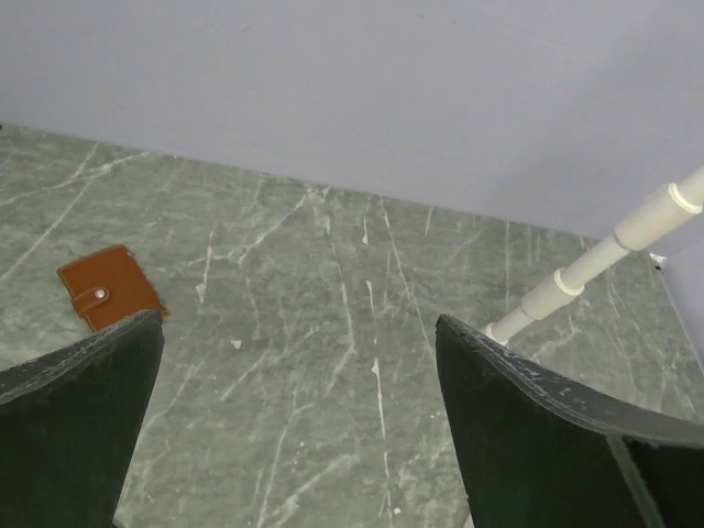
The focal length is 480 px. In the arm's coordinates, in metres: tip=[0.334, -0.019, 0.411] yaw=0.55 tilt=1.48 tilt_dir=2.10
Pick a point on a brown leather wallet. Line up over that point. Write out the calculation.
Brown leather wallet: at (112, 292)
Going straight down, the gripper lands at: (184, 498)
Gap right in the image ≈ -0.114 m
Gap up in the image ≈ 0.201 m
Image right, in the arm's axes = (cos(yaw), sin(yaw)) = (cos(0.55), sin(0.55)) = (0.853, 0.523)
Image up, in the arm's axes = (-sin(yaw), cos(yaw)) = (-0.523, 0.853)
Move = gap right · image right + gap up · image up = -0.114 · (0.853, 0.523) + 0.201 · (-0.523, 0.853) = (-0.202, 0.112) m
New position = tip + move = (0.334, -0.019) + (-0.202, 0.112) = (0.132, 0.093) m
Length of the move = √((-0.202)² + 0.112²) = 0.231 m
Lined up already (within 0.02 m)? 0.231 ≥ 0.02, so no
